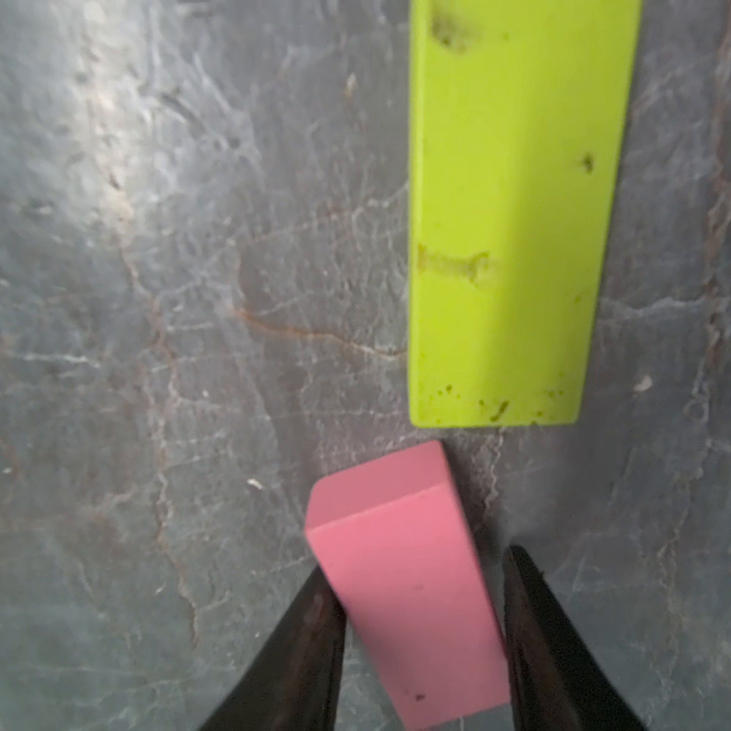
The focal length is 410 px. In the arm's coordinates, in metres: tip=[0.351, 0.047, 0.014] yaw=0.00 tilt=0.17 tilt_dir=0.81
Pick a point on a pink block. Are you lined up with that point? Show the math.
Pink block: pixel (387, 531)
Spot straight below the gripper: (423, 587)
Offset right in the image ≈ -0.008 m
Offset up in the image ≈ 0.025 m
Image right, in the arm's axes = (cos(yaw), sin(yaw)) = (cos(0.00), sin(0.00)) = (1.000, 0.000)
Image up, in the arm's axes = (-sin(yaw), cos(yaw)) = (0.000, 1.000)
Move = offset right × image right + offset up × image up = -0.008 × (1.000, 0.000) + 0.025 × (0.000, 1.000) = (-0.008, 0.025) m
New position = tip + move = (0.351, 0.047) + (-0.008, 0.025) = (0.343, 0.072) m
Length of the move = √((-0.008)² + 0.025²) = 0.026 m
Lined up (within 0.02 m)? 0.026 ≥ 0.02, so no
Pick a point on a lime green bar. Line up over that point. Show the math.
Lime green bar: pixel (521, 69)
Spot straight below the gripper: (423, 587)
Offset right in the image ≈ 0.011 m
Offset up in the image ≈ 0.094 m
Image right, in the arm's axes = (cos(yaw), sin(yaw)) = (cos(0.00), sin(0.00)) = (1.000, 0.000)
Image up, in the arm's axes = (-sin(yaw), cos(yaw)) = (0.000, 1.000)
Move = offset right × image right + offset up × image up = 0.011 × (1.000, 0.000) + 0.094 × (0.000, 1.000) = (0.011, 0.094) m
New position = tip + move = (0.351, 0.047) + (0.011, 0.094) = (0.362, 0.141) m
Length of the move = √(0.011² + 0.094²) = 0.095 m
Lined up before the move (within 0.02 m)? 0.095 ≥ 0.02, so no
